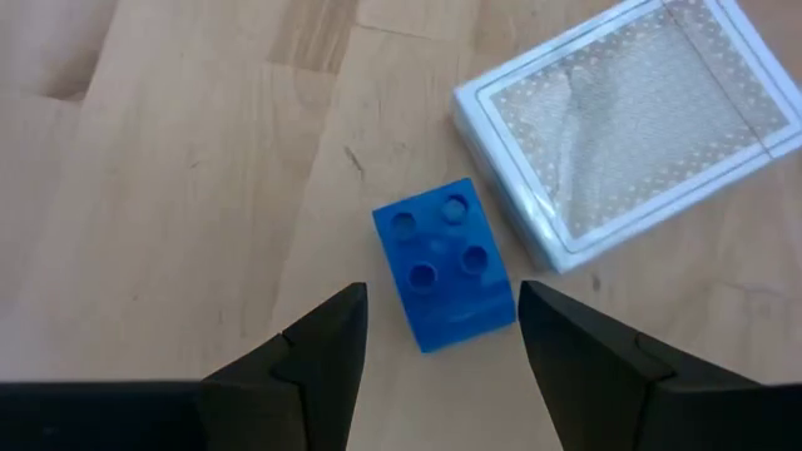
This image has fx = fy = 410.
Lining up the fingers on the small blue brick means moving them 0.1 in to the right and 0.2 in up.
Lining up the fingers on the white packet means moving them 2.3 in to the right and 1.6 in up.
Counting only the direction the gripper points, the small blue brick is ahead of the jaw tips by 0.5 in.
The forward offset of the white packet from the gripper's fingertips along the approach axis is 1.2 in.
